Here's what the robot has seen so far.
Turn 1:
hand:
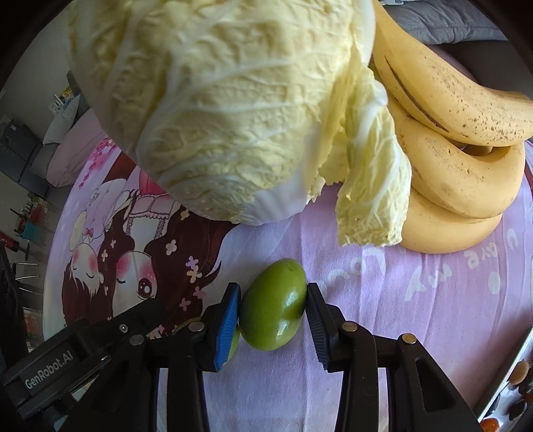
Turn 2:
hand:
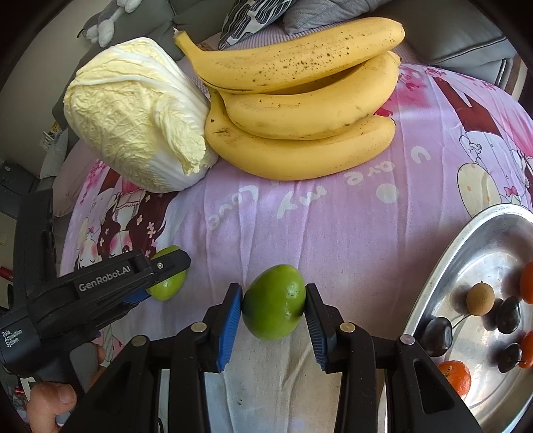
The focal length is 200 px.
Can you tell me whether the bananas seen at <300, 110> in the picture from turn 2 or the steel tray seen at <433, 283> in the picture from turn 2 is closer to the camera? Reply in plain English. Comparing the bananas seen at <300, 110> in the picture from turn 2 with the steel tray seen at <433, 283> in the picture from turn 2, the nearer to the camera is the steel tray.
